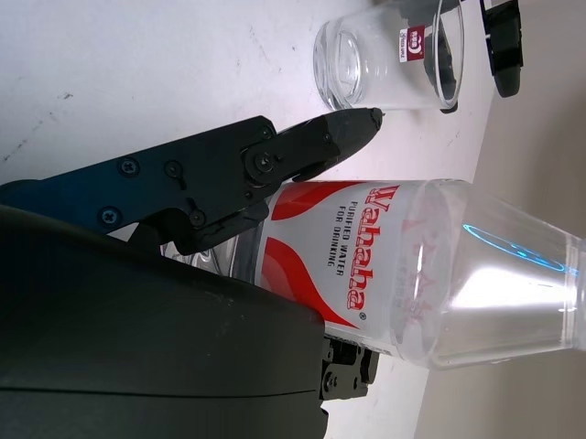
- From where this photo was taken, how far away is the spot at pixel (498, 50) in cm?
= 28.9
- Which lies at a shorter distance from the camera: the spot at pixel (318, 72) or the spot at pixel (152, 296)?
= spot at pixel (152, 296)
- For the log: distance between the spot at pixel (152, 296) and the spot at pixel (318, 72) in cm?
= 21.2
